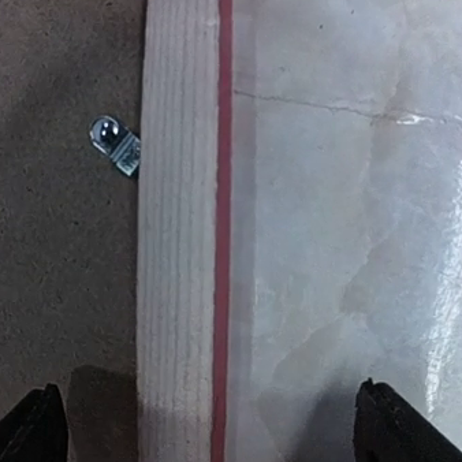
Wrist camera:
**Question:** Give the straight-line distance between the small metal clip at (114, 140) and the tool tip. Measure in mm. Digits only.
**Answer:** 66

